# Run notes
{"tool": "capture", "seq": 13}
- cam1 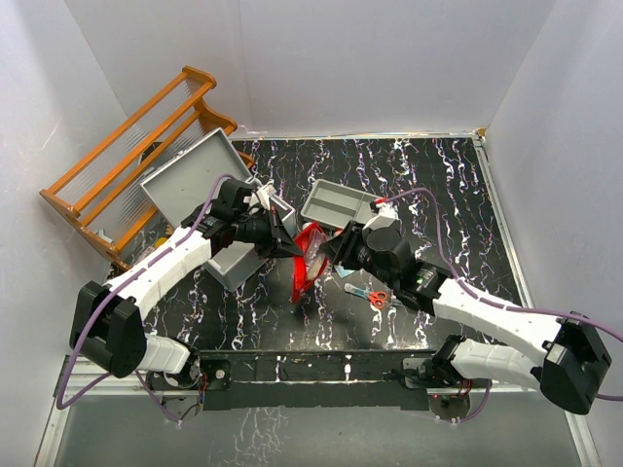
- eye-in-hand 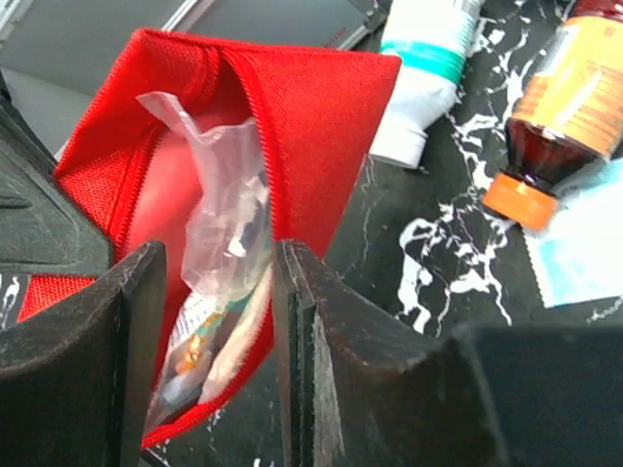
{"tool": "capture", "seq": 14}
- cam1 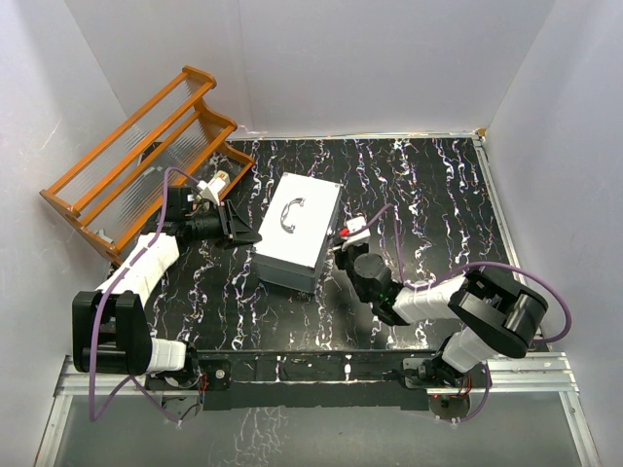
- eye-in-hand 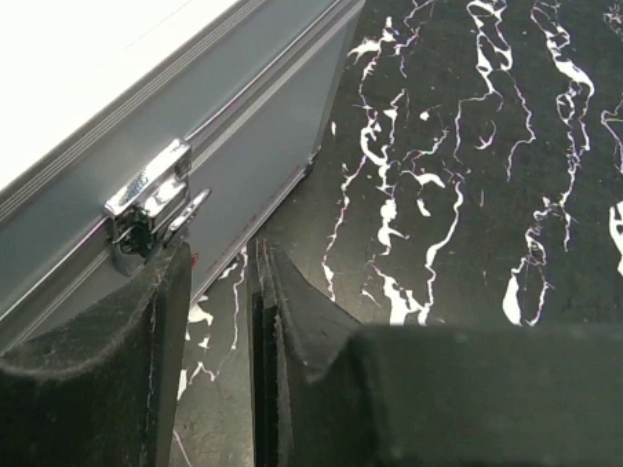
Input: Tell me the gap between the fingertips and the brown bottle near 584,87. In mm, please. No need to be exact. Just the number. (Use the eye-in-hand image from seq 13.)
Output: 169
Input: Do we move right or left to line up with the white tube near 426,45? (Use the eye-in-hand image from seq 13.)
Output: right
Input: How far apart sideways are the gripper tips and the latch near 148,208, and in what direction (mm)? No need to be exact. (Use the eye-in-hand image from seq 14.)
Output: left 17
